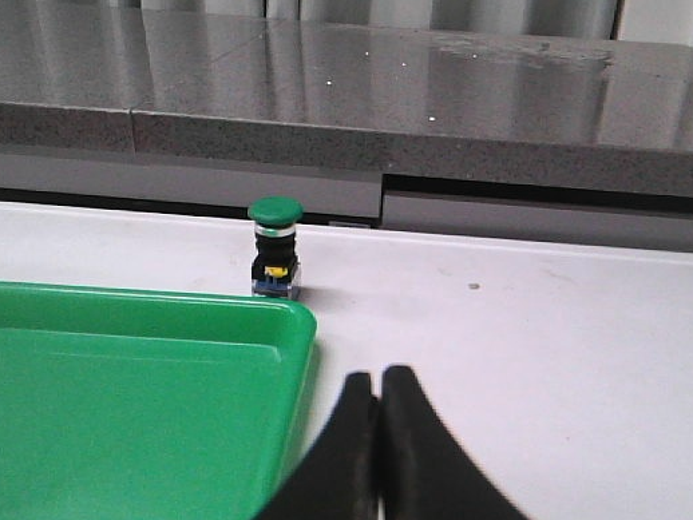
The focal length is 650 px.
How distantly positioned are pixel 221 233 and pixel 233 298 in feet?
0.529

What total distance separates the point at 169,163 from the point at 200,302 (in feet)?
0.706

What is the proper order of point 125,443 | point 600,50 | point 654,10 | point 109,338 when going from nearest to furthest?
point 125,443 < point 109,338 < point 600,50 < point 654,10

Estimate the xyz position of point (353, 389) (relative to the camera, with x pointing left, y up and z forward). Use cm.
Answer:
(-0.1, -2.1, 10.5)

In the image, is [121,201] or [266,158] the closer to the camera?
[266,158]

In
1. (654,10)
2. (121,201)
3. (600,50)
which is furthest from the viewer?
(654,10)

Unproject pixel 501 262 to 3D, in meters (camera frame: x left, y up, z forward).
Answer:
(-0.133, -0.002, 0.557)

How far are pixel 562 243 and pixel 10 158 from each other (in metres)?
0.521

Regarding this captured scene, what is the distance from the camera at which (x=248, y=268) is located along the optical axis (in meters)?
0.542

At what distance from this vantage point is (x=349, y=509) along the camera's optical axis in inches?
2.89

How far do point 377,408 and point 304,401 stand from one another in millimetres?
308

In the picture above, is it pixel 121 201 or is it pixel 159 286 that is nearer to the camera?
pixel 159 286

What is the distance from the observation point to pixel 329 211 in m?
0.612

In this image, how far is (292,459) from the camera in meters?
0.356

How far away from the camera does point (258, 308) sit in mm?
441

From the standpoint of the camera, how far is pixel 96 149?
61.1cm

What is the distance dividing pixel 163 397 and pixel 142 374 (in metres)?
0.028

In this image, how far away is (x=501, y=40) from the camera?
0.990 metres

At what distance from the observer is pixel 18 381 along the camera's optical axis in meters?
0.415

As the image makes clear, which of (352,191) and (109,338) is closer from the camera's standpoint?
(109,338)

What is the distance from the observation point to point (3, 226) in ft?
1.986

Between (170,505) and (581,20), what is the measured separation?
3.416 feet

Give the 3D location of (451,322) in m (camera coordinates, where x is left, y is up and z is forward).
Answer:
(-0.077, -0.046, 0.475)
